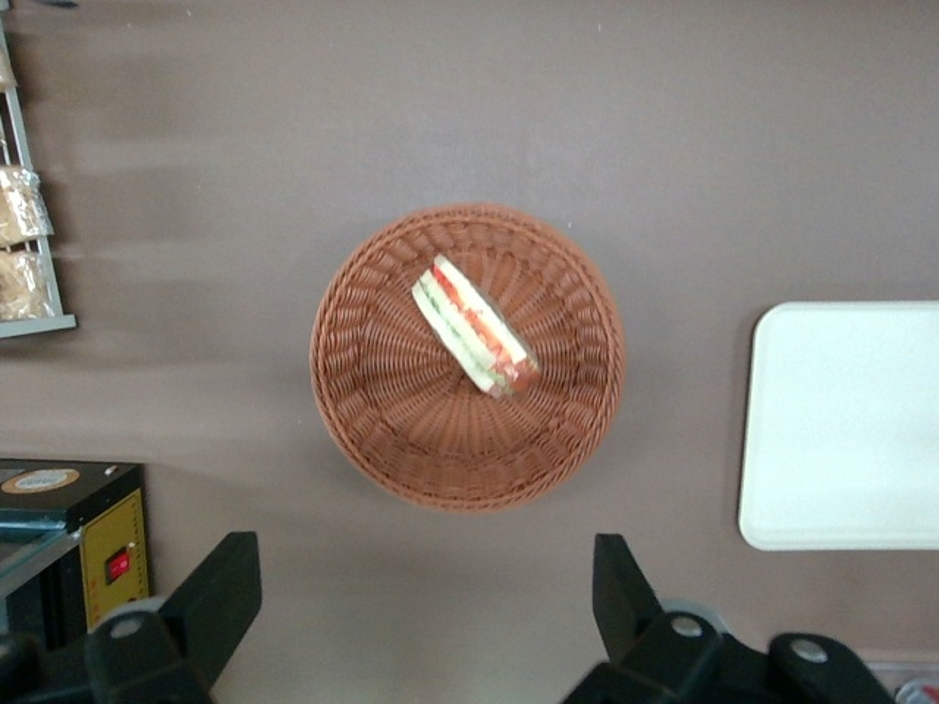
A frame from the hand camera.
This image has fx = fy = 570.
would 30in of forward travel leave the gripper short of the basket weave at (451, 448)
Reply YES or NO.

NO

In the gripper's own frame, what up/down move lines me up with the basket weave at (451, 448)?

down: 4.3in

